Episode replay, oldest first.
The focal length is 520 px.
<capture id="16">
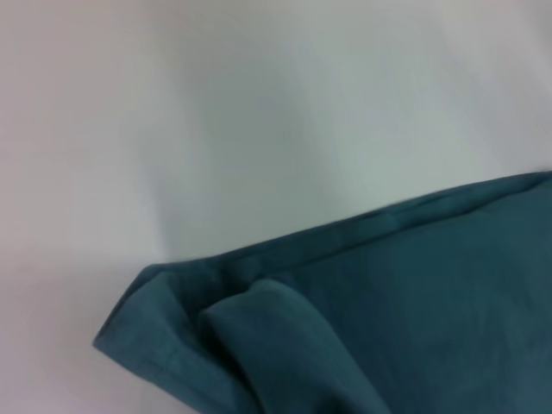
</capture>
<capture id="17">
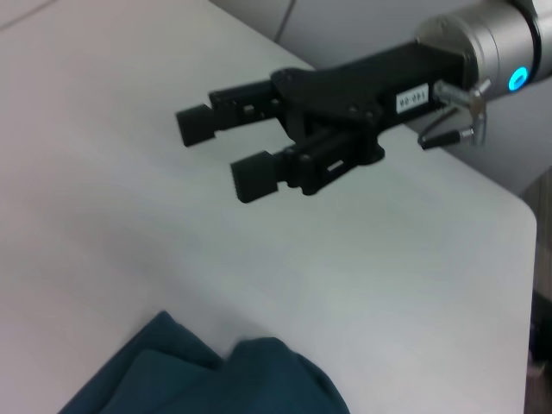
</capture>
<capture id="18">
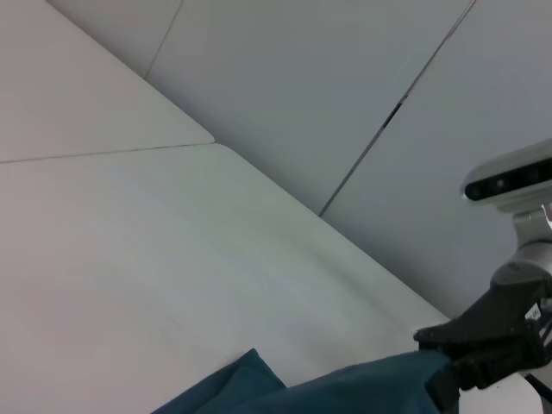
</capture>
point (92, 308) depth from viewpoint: 0.385 meters
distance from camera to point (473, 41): 0.703 meters
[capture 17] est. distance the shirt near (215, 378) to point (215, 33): 0.428 meters
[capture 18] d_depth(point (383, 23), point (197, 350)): 0.335 meters
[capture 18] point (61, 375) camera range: 0.324 meters
